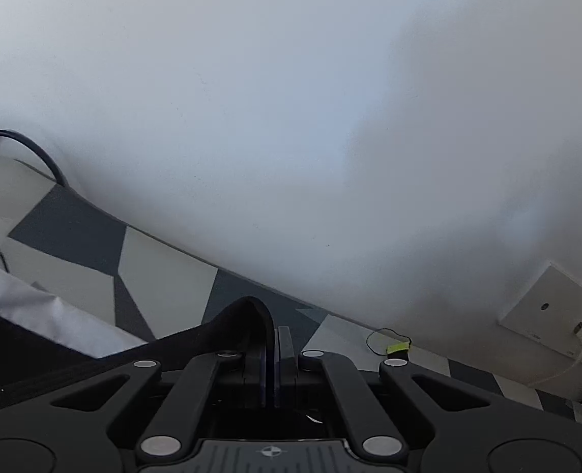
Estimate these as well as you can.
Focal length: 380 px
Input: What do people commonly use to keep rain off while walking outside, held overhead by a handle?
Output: an umbrella
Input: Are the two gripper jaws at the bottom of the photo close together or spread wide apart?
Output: close together
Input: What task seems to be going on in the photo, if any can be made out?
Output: no clear task is visible
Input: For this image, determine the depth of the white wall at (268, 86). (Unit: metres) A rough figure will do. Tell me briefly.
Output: 0.28 m, roughly.
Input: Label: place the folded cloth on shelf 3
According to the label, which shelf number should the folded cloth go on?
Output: shelf 3
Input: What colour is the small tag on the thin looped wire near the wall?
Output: yellow-green
